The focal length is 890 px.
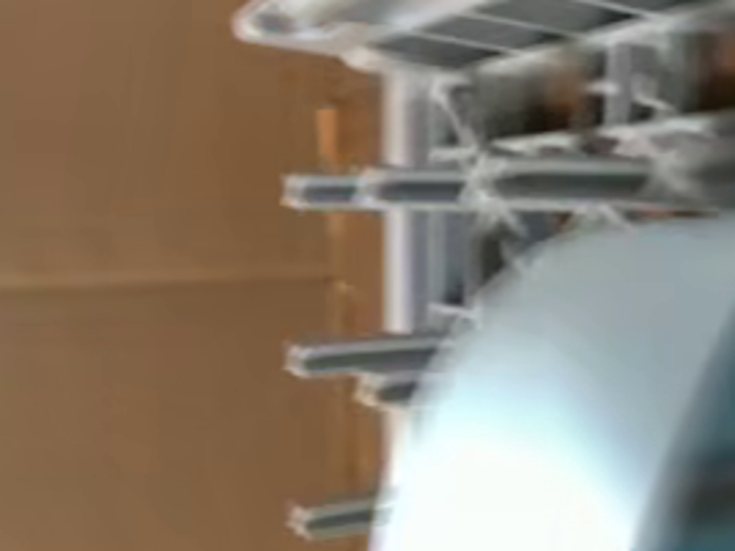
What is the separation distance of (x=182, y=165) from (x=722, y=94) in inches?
11.00

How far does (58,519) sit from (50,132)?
0.181 m

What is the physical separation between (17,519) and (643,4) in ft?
1.129

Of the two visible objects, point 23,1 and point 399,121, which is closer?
point 399,121

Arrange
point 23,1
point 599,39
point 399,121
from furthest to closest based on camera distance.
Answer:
1. point 23,1
2. point 399,121
3. point 599,39

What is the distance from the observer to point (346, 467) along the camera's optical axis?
18.80 inches

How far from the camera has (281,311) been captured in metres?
0.464

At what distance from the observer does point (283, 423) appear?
1.521ft

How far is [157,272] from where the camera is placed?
437mm

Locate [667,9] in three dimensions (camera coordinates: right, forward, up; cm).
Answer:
(7.8, 23.5, 6.9)

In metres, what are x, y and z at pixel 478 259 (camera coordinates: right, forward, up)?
(0.041, 0.328, 0.005)

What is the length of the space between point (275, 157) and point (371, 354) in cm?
20.2

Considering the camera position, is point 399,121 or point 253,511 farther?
point 253,511

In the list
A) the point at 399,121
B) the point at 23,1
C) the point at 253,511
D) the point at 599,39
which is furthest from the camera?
the point at 253,511

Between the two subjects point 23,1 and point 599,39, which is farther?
point 23,1

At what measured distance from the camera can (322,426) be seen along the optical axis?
0.472 metres

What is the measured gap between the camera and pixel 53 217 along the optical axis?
0.416 meters

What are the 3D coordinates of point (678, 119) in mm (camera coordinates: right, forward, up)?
(82, 236, 41)

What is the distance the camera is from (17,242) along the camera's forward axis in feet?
1.344

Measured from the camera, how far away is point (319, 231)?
474 millimetres

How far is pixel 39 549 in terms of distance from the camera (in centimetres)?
41.1

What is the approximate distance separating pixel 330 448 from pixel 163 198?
6.16 inches

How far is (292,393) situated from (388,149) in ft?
0.532
